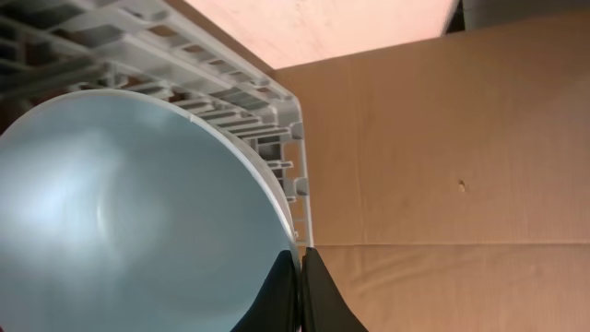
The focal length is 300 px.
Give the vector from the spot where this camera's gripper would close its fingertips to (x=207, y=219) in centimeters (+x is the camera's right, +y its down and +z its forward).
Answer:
(-3.8, -1.0, 4.0)

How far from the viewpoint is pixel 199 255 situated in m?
0.141

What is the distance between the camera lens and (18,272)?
0.401 feet

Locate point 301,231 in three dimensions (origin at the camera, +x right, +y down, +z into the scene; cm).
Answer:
(1.6, 11.5, 51.0)

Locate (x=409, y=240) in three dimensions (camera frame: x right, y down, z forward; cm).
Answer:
(23.7, 15.3, 60.2)

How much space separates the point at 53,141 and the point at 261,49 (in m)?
0.508

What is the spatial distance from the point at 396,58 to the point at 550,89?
269mm

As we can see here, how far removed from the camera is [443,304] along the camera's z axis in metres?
0.585

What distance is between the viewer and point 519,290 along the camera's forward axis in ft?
1.780

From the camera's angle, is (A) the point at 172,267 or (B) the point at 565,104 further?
(B) the point at 565,104

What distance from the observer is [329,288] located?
0.223 ft

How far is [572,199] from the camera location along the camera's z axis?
1.687 feet

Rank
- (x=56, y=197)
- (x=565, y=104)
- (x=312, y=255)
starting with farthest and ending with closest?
(x=565, y=104) > (x=56, y=197) > (x=312, y=255)

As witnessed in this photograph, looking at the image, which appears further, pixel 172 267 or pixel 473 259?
pixel 473 259

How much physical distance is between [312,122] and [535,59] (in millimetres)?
419

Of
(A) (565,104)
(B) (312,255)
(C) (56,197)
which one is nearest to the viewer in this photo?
(B) (312,255)

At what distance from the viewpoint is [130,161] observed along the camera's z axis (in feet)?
0.427

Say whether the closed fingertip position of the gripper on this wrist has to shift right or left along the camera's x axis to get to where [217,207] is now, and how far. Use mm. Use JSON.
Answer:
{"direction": "left", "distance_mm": 33}

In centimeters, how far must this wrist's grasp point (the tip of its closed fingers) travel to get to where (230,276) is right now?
5.6

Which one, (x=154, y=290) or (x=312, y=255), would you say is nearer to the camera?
(x=312, y=255)

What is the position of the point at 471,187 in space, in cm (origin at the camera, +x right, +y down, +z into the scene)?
(34.0, 4.4, 56.4)

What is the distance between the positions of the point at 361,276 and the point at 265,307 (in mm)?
630

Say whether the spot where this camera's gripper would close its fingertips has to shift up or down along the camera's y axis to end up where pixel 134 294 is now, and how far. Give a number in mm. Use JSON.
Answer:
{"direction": "down", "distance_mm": 27}

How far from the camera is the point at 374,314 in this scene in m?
0.628

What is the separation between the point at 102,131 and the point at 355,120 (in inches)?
22.08

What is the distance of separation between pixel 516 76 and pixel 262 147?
1.560 ft

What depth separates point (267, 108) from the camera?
502 millimetres
